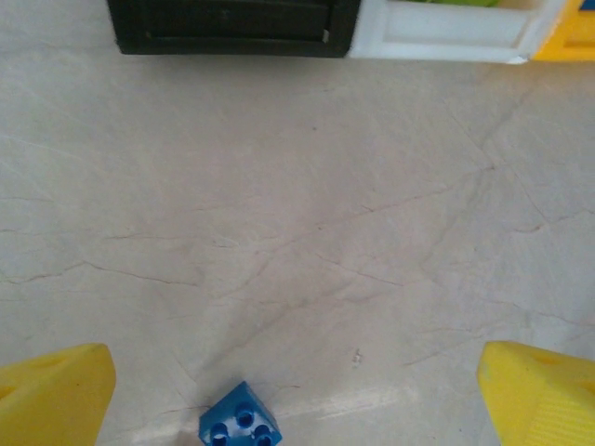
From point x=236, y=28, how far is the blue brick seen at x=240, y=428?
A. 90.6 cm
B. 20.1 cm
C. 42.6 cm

B.

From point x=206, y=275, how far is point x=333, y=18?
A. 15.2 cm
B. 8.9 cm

A.

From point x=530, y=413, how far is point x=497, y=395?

1.1 cm.

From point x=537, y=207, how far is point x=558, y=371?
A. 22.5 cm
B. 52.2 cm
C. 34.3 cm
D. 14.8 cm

A.

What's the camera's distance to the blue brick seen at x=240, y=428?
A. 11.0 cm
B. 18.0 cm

B.

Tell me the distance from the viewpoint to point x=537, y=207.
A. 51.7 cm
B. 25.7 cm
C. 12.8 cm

B.

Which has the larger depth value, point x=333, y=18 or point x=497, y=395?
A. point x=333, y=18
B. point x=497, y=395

A.

